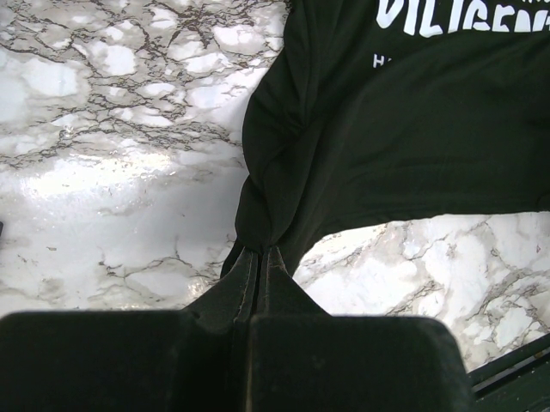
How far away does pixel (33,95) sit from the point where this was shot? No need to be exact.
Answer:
0.22 meters
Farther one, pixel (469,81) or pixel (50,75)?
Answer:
pixel (469,81)
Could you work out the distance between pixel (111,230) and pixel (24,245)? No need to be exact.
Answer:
0.05 meters
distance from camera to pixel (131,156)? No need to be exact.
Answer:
0.24 meters
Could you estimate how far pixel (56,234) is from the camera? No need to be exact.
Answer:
0.23 meters
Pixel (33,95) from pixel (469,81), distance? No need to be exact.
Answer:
0.37 meters
